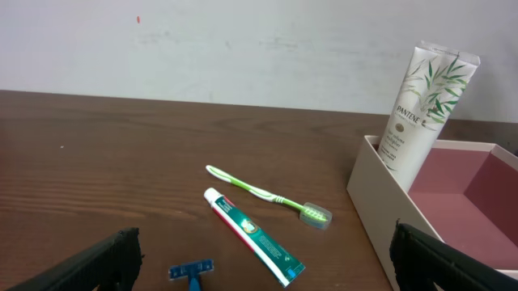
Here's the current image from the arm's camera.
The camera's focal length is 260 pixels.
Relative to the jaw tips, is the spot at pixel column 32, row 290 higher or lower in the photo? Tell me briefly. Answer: In the photo, the spot at pixel column 32, row 290 appears lower than the jaw tips.
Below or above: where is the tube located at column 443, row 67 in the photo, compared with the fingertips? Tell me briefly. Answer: The tube located at column 443, row 67 appears above the fingertips in the photo.
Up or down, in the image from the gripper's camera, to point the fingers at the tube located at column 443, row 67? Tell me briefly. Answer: Up in the wrist-cam view.
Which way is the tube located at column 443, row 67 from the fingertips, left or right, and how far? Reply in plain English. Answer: 17.1 cm to the right to line up with the tube located at column 443, row 67.
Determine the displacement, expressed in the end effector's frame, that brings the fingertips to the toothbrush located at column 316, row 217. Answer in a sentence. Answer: You'd move 6.8 cm to the right, 14.4 cm down and 17.6 cm forward.
